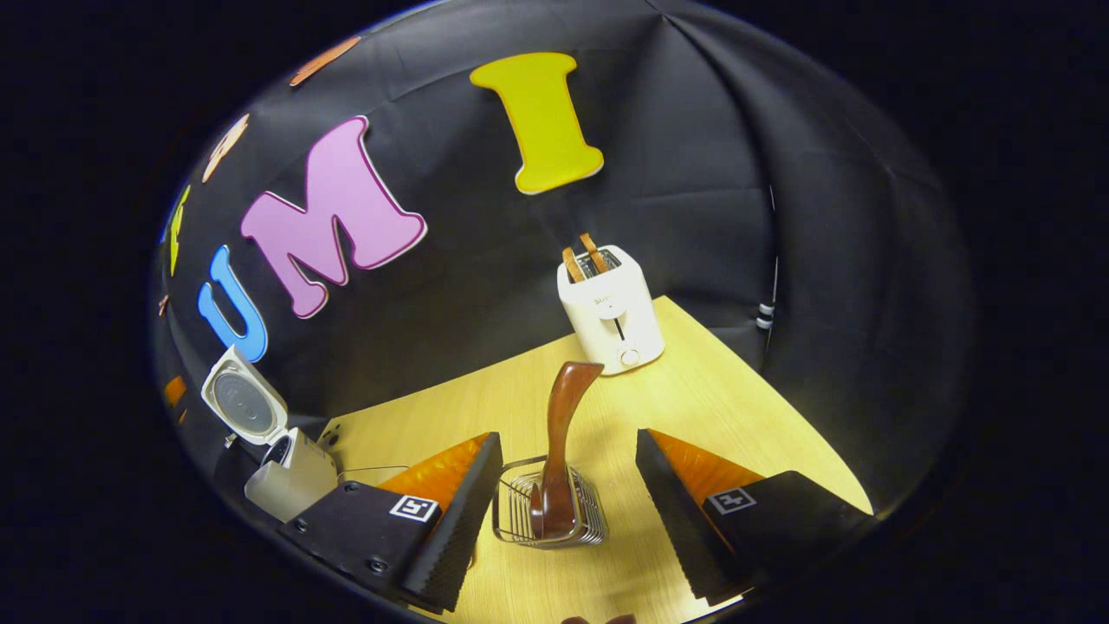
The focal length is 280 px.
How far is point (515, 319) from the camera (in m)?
0.563
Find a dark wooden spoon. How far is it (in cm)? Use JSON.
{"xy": [552, 497], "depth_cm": 16.6}
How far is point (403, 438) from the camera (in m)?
0.475
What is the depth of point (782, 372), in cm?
44.7
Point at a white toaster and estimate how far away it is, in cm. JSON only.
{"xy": [606, 300], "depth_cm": 35.9}
